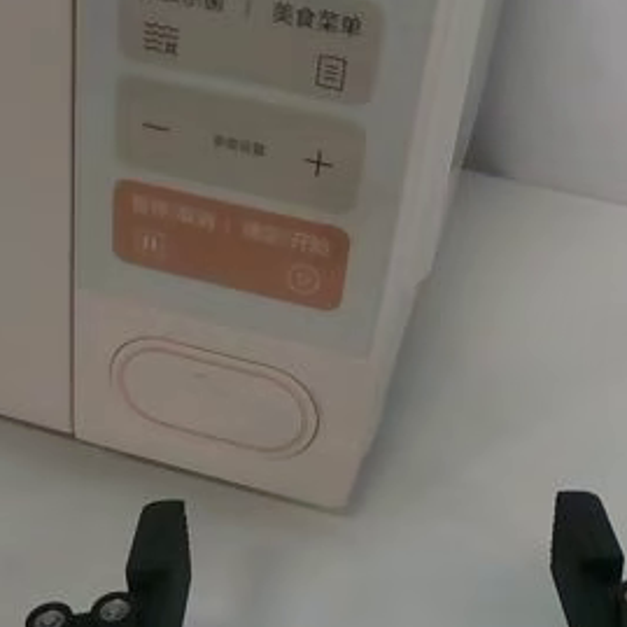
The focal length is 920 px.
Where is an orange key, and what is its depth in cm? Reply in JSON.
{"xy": [229, 250], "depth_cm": 22.1}
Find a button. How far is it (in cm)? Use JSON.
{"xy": [210, 397], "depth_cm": 24.3}
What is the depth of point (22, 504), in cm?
25.7
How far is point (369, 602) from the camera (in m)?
0.242
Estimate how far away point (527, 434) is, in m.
0.315
